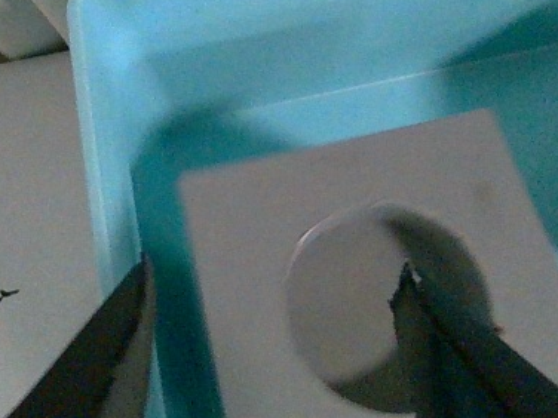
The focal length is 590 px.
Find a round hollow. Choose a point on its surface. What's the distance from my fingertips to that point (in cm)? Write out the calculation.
Where the fingertips would meet: at (260, 268), depth ≈ 10.2 cm
Round hollow: at (349, 260), depth ≈ 15.4 cm
Ahead = object depth − fingertip depth = 15.4 − 10.2 = 5.2 cm
Right of the fingertips ≈ 2.8 cm
Down from the fingertips ≈ 0.9 cm
Distance = √(ahead² + right² + down²) = √(5.2² + 2.8² + 0.9²) = 6.0 cm
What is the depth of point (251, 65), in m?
0.23
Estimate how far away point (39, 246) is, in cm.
25.2
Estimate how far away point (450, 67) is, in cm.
25.9
